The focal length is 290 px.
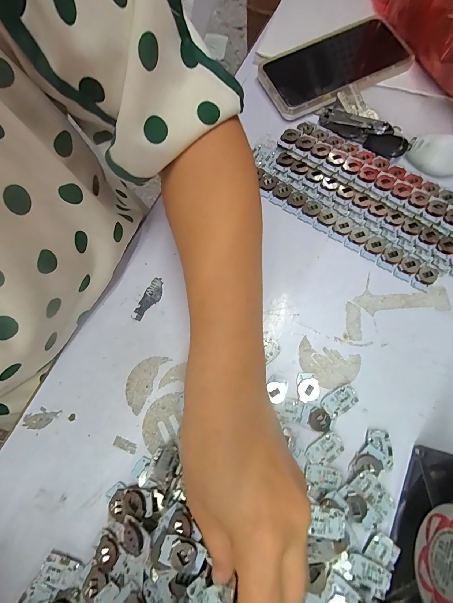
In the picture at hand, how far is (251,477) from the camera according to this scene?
147mm

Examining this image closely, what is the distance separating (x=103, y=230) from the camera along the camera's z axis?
0.227 meters

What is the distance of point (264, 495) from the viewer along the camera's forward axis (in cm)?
14.5

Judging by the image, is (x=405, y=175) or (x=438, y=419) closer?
(x=438, y=419)

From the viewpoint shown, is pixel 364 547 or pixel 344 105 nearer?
pixel 364 547

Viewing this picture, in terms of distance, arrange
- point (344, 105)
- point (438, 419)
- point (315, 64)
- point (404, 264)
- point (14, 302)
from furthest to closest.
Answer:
point (315, 64)
point (344, 105)
point (404, 264)
point (438, 419)
point (14, 302)

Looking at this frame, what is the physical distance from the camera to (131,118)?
0.581 ft

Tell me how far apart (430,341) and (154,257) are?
27.1 cm

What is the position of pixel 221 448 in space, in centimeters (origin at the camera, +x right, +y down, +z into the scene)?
(-0.2, 7.8, 15.4)

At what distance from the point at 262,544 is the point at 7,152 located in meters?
0.238

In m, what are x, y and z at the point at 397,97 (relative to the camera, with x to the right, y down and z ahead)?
(0.200, -0.239, 0.340)

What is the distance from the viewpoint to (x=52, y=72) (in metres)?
0.154

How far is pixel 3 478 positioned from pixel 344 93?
495mm

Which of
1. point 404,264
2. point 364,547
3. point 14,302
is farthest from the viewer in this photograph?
point 404,264

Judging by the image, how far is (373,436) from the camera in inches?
9.37

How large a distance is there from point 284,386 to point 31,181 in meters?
0.232

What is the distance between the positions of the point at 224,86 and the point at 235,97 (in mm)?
10

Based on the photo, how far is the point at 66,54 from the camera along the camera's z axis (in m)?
0.149

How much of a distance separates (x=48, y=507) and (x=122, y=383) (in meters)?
0.107

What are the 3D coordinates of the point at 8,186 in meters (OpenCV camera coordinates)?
(-0.122, -0.065, 0.163)

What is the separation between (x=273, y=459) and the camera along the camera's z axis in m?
0.156

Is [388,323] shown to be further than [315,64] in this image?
No

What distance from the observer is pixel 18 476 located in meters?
0.238
